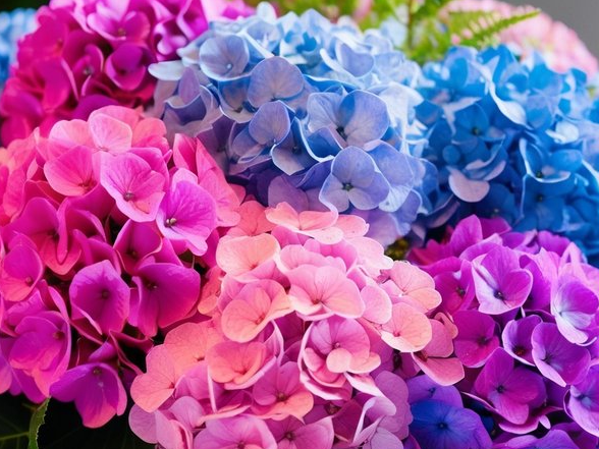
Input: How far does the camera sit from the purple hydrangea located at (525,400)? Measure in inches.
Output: 44.6
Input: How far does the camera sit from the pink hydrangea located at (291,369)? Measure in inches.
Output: 42.9
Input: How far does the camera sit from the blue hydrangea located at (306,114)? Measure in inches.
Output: 46.7
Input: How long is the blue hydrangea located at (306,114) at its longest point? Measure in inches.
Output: 5.8
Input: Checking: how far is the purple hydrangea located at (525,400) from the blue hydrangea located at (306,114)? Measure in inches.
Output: 7.6
